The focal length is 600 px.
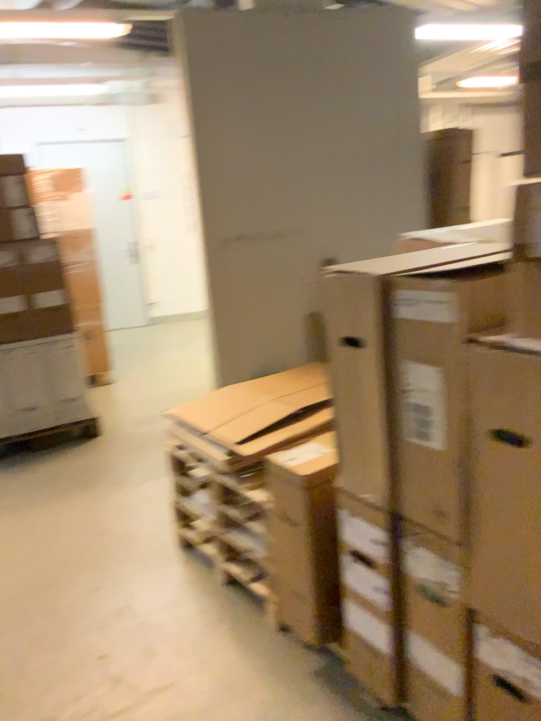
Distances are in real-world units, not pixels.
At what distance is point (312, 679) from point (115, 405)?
3.05 meters

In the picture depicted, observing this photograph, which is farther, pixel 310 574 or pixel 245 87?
pixel 245 87

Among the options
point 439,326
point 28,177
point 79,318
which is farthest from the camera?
point 79,318

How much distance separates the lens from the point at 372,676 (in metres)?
1.91

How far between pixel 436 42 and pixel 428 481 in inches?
113

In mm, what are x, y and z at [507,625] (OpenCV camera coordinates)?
(534, 613, 1347)

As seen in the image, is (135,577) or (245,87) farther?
(245,87)

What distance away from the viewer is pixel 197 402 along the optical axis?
2.71 metres

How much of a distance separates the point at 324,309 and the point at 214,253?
2.34 ft

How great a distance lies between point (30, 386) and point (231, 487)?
6.57 ft

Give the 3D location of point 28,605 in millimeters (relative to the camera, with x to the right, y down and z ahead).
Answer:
(-983, 1032, 2445)

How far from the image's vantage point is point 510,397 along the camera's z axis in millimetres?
1187

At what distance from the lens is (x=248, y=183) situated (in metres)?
3.34

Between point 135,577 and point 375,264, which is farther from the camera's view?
point 135,577

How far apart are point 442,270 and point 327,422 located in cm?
117

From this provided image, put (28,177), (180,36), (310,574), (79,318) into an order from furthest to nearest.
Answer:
(79,318)
(28,177)
(180,36)
(310,574)

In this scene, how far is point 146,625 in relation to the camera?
228cm

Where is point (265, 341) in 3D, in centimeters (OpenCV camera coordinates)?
(-3, -7, 348)

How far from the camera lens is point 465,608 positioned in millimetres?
1462

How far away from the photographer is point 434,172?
11.7 ft

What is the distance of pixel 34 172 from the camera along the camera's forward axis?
12.3 ft

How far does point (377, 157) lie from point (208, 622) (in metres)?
2.62

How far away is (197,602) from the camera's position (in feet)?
7.82
